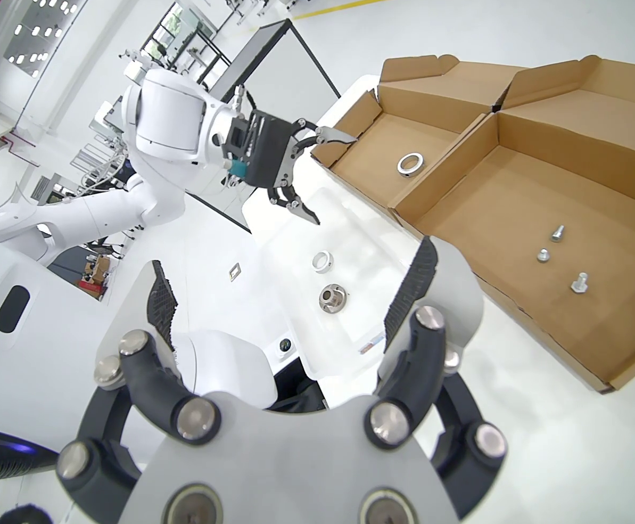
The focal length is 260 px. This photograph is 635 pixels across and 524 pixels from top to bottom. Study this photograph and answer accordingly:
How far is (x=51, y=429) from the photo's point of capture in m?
0.274

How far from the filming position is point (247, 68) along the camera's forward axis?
2.682 ft

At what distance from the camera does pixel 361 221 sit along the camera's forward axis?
534mm

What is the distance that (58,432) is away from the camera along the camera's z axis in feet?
0.918

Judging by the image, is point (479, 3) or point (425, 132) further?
point (479, 3)

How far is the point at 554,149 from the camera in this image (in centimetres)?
34.4

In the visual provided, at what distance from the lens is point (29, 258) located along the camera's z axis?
12.31 inches

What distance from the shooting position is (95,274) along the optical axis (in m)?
3.968

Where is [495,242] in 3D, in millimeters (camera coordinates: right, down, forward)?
(250, -27, 374)

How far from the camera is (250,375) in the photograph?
0.506 metres

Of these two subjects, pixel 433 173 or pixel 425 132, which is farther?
pixel 425 132

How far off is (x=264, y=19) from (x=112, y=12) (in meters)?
2.830

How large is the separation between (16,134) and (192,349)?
7.204 meters

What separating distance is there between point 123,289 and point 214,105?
174.37 inches

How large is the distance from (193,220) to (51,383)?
10.762 ft

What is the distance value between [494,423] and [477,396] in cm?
3.0

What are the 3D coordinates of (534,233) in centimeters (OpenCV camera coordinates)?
(29.0, -3.7, 34.9)

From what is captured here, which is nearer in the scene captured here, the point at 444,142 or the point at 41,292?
the point at 41,292

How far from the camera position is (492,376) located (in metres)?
0.318

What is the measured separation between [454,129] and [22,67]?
726.4 centimetres

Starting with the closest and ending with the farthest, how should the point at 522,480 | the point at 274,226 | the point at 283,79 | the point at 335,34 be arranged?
the point at 522,480
the point at 274,226
the point at 283,79
the point at 335,34

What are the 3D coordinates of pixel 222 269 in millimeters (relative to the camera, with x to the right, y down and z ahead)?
(-886, 72, 2243)

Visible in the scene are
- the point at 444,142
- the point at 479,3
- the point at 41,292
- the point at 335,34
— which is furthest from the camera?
the point at 335,34
